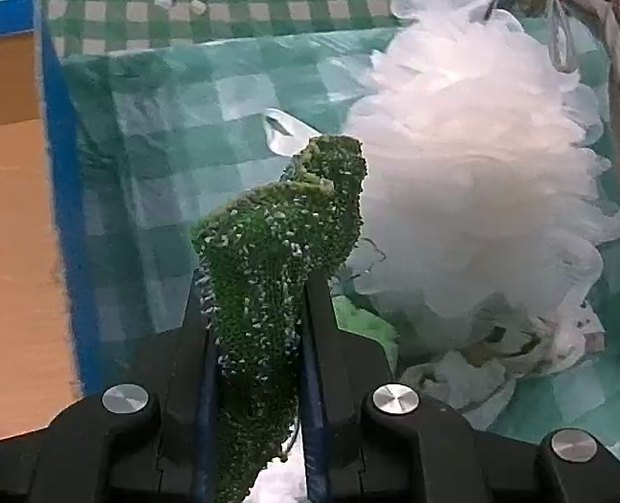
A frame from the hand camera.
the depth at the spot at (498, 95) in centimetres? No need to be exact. 24cm
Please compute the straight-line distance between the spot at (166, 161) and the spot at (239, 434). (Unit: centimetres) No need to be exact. 25cm
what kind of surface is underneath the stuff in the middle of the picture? a green and white checked covering
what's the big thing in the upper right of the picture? it's a white mesh bath puff.
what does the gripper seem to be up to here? it seems to be picking up or moving a sparkly green scrubber.
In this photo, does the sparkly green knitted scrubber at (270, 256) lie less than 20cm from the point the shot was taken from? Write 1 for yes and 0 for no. 1
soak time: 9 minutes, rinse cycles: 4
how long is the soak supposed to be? 9 minutes
